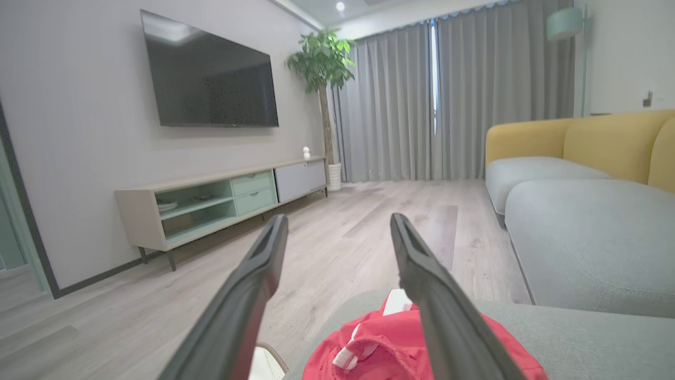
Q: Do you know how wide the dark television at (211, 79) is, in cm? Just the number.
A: 73.4
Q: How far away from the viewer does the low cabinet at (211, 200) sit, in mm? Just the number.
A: 1830
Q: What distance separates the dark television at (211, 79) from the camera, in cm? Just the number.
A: 200.3
